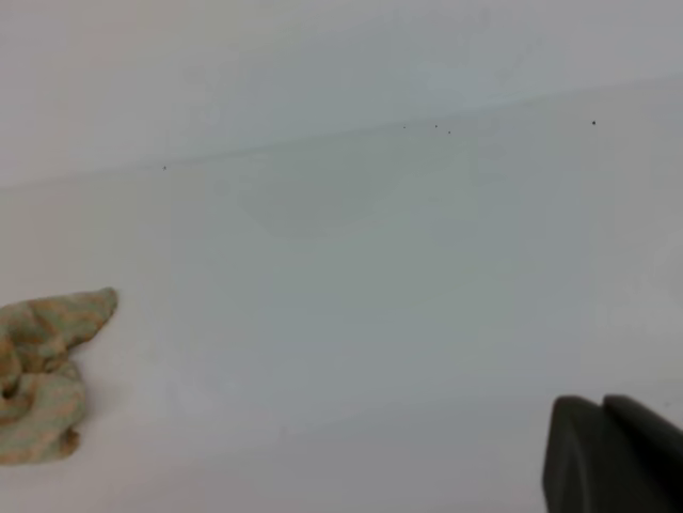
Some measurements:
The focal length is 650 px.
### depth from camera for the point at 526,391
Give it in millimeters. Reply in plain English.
Seen from the camera, the point at 526,391 lies at a depth of 360 mm.

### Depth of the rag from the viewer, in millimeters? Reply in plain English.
Looking through the camera, the rag is about 406 mm away.

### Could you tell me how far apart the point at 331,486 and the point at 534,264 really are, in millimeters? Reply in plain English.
A string stretched from the point at 331,486 to the point at 534,264 would measure 200 mm.

